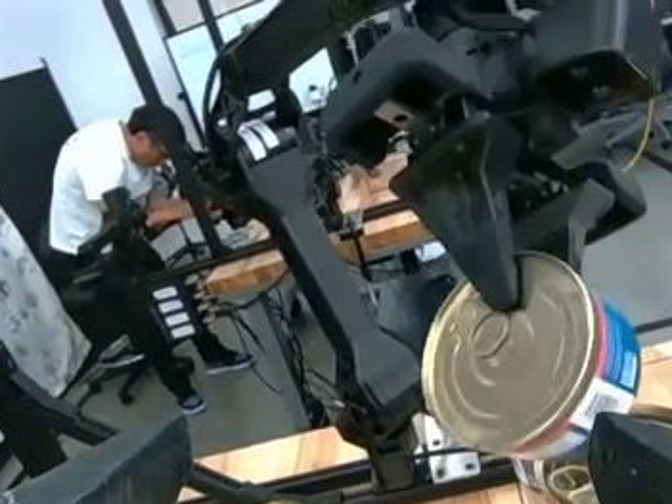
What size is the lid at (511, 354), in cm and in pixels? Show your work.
Real size ≈ 7.9 cm
Edge pixels: (426, 397), (594, 313)
Size in the image = √((594 − 426)² + (397 − 313)²) = 188 px
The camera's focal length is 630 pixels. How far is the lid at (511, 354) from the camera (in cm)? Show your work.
Depth = focal length × real size ÷ size in the image = 630 × 7.9 ÷ 188 = 26.5 cm
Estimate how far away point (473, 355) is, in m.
0.265
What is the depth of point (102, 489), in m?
0.076
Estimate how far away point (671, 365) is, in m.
0.483
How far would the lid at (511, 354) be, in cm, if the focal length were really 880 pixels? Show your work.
Depth = focal length × real size ÷ size in the image = 880 × 7.9 ÷ 188 = 37.0 cm
